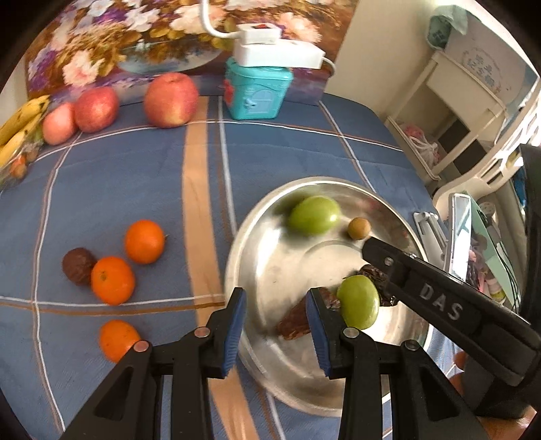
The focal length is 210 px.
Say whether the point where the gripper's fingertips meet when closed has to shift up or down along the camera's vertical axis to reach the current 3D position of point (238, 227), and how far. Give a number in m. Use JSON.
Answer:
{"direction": "up", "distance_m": 0.044}

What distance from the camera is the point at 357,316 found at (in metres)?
0.154

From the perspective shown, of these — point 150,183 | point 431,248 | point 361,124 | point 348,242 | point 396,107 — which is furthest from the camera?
point 396,107

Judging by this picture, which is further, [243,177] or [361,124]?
[361,124]

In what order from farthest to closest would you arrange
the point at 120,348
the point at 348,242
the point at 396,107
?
1. the point at 396,107
2. the point at 348,242
3. the point at 120,348

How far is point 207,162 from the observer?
0.202m

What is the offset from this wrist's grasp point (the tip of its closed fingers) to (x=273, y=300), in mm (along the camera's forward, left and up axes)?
(40, 0, -18)

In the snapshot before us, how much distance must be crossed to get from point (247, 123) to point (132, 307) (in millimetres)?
256

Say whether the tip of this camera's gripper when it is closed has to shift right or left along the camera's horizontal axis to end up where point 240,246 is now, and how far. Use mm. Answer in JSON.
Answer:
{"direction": "left", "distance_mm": 24}

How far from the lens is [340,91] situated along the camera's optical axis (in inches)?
14.84

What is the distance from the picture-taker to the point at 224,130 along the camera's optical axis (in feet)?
0.762

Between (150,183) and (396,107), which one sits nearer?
(150,183)

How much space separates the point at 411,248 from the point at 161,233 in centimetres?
26.4

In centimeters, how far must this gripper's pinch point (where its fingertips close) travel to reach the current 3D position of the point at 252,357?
4.8

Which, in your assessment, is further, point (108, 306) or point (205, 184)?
point (205, 184)

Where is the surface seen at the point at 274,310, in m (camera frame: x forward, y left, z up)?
(0.168, 0.000, -0.061)

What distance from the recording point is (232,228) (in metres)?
0.185

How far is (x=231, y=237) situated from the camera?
0.182 m

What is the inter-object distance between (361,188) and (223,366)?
21.5cm

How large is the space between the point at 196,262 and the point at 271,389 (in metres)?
0.116

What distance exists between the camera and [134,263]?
14.8 cm

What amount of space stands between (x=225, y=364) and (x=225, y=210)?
146mm

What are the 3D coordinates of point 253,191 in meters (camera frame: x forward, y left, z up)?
(0.203, 0.020, 0.046)

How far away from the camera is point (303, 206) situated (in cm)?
18.6

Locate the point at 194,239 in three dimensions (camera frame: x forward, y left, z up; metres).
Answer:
(0.172, 0.069, -0.001)

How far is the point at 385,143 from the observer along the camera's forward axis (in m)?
0.349

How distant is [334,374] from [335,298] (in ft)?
0.313
